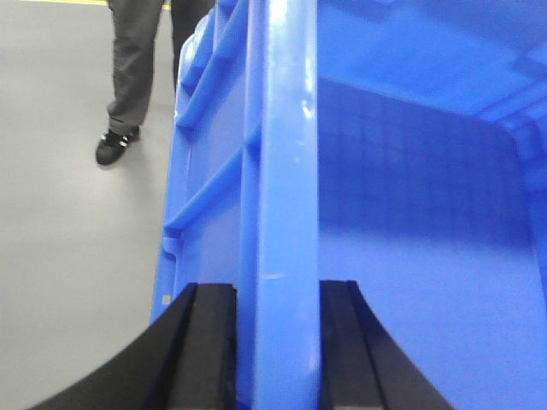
Question: the point at x=533, y=96 further from lens than the point at x=250, y=205
Answer: Yes

Question: Going by depth from the camera, is the point at x=308, y=233 the nearer one relative to the point at x=85, y=396?
Answer: No

Question: In this picture, how far from the camera is the point at x=352, y=243?
Answer: 29.8 cm

Question: Does the point at x=91, y=194 sit beyond the 70 cm mark from the camera?
Answer: Yes

Question: What is the Euclidean distance between the point at x=533, y=96 and the point at x=352, y=243?
Answer: 20.2 cm

Question: please estimate depth for the point at x=311, y=202
Answer: 11.4 cm

Question: Roughly how far is the point at x=311, y=202 from the point at x=91, y=194 in the actual scene?
Answer: 138.1 cm

